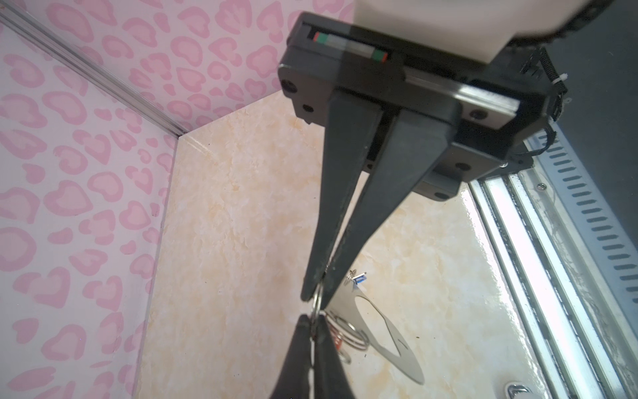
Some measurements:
distance camera the spot at pixel [101, 133]
A) 43.3 in B) 11.0 in C) 21.8 in
C) 21.8 in

please estimate depth for the spot at pixel [138, 306]
A) 21.5 in B) 11.8 in C) 6.5 in
A) 21.5 in

Find out if the spot at pixel [525, 196] is farther than 5 in from the camera
A) Yes B) No
A) Yes

What depth does the camera see the spot at pixel [495, 331] at?
A) 18.4 in B) 11.3 in
B) 11.3 in

